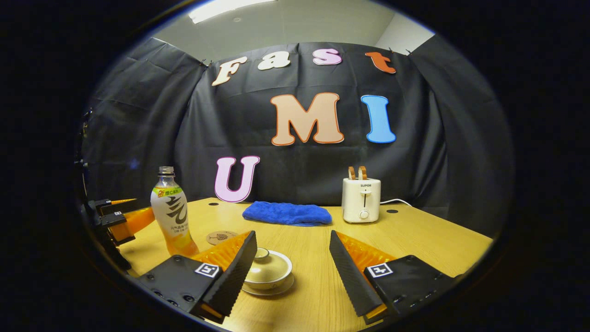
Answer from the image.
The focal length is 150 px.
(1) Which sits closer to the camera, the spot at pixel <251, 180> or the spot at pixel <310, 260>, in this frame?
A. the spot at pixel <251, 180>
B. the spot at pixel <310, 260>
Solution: B. the spot at pixel <310, 260>
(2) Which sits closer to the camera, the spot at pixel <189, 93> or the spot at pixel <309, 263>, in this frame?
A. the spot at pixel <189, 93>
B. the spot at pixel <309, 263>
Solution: B. the spot at pixel <309, 263>
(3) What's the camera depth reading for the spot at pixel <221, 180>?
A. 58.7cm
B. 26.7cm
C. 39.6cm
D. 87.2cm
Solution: D. 87.2cm
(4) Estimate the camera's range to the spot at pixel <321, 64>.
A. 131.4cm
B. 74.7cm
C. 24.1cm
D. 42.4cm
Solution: B. 74.7cm
